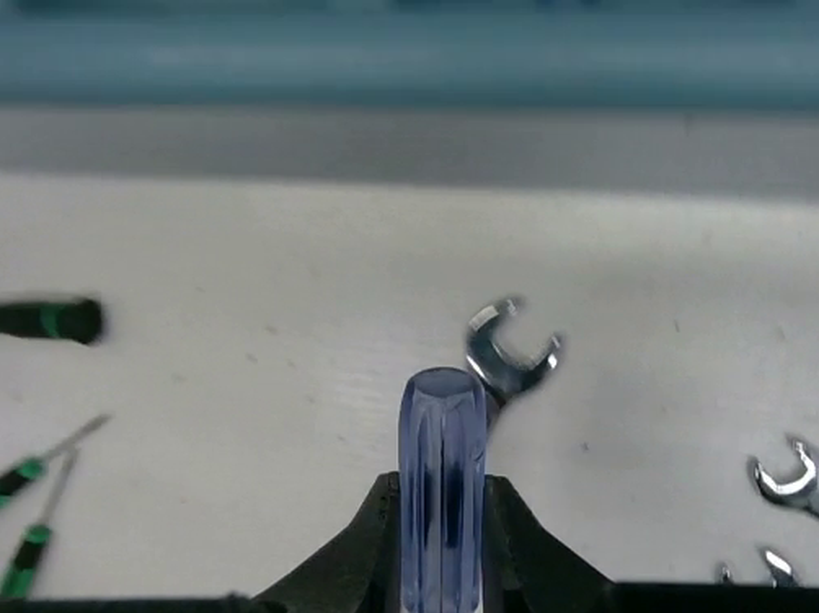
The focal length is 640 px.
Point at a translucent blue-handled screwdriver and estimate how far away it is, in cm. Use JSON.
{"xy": [442, 406], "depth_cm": 13.4}
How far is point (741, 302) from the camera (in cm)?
22.0
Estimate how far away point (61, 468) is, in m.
0.296
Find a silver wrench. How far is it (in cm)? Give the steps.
Location: (508, 375)
Opposite edges: (469, 323), (530, 388)
Span in the image = sqrt((530 - 469)^2 + (388 - 323)^2) = 89 px
Physical span ≈ 3.3 cm
Distance = focal length * physical span / span in the image = 640 * 3.3 / 89 = 23.7 cm
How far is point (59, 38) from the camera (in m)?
0.153
